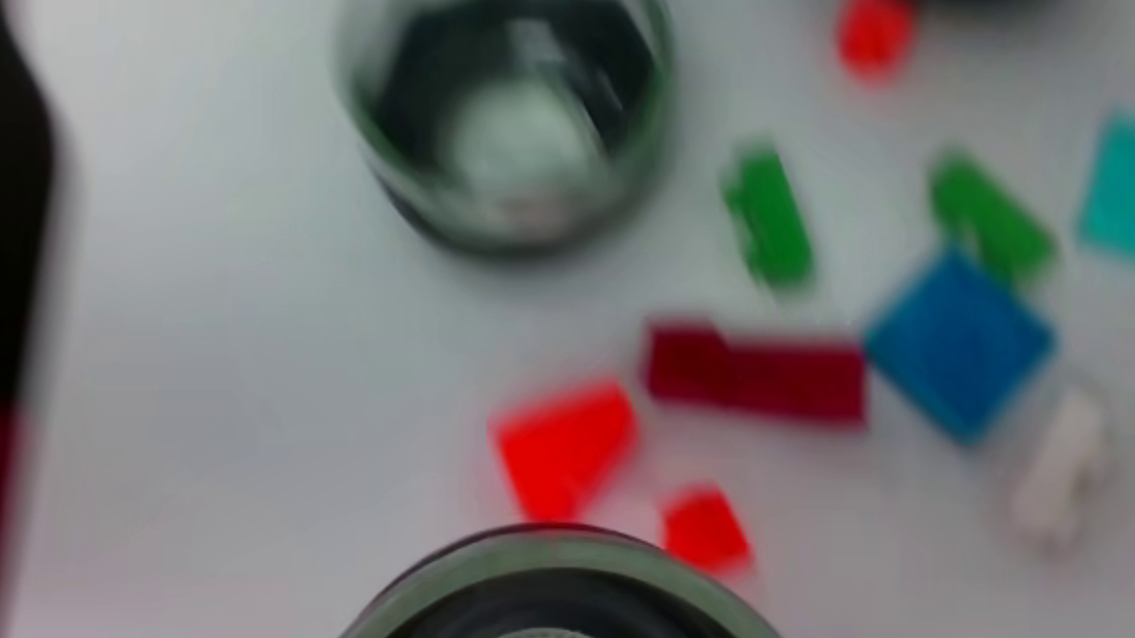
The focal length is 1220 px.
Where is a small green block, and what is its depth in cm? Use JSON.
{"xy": [975, 209], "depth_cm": 29.0}
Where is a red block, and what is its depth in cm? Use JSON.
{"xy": [560, 446], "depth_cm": 27.9}
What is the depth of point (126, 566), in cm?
28.5
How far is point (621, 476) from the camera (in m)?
0.284
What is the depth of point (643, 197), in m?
0.309
